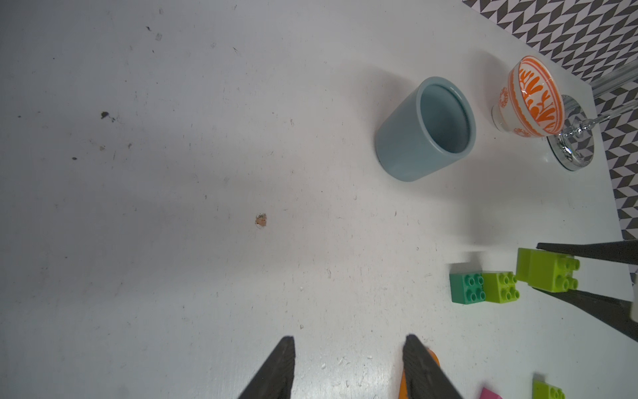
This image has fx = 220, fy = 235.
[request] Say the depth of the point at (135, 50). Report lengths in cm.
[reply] Roughly 18.2 centimeters.
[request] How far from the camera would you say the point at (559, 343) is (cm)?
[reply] Around 34.4 centimeters.
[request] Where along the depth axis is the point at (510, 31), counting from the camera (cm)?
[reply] About 45.4 centimeters.
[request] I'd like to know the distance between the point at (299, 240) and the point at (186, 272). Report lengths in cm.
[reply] roughly 9.2 centimeters
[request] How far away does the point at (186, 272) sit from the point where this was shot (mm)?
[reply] That's 171 millimeters.
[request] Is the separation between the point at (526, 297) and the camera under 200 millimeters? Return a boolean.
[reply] False
